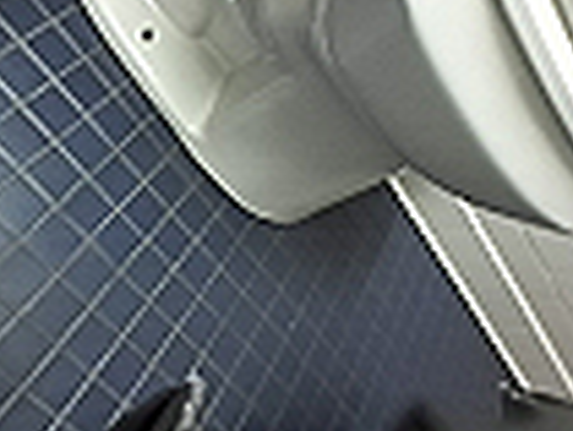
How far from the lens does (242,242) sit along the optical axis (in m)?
0.688

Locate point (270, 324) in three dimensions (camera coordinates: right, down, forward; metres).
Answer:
(-0.024, 0.154, 0.690)

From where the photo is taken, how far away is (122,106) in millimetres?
608

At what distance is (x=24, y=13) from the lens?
0.547m

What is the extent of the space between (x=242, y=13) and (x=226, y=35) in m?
0.046

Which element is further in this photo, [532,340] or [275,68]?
[532,340]

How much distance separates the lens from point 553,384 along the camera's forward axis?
1.211 metres

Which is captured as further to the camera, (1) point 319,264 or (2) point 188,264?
(1) point 319,264

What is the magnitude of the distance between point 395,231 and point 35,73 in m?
0.663

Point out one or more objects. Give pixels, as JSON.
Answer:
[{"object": "toilet bowl", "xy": [444, 90]}]

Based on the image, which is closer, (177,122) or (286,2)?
(286,2)

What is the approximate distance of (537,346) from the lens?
3.762ft

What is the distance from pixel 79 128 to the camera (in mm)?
563

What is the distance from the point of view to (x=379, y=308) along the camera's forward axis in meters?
0.858

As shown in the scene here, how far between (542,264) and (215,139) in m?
0.723

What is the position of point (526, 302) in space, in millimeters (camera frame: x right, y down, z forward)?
(516, 188, 1087)

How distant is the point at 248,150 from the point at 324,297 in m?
0.283

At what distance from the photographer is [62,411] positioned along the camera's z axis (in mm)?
487
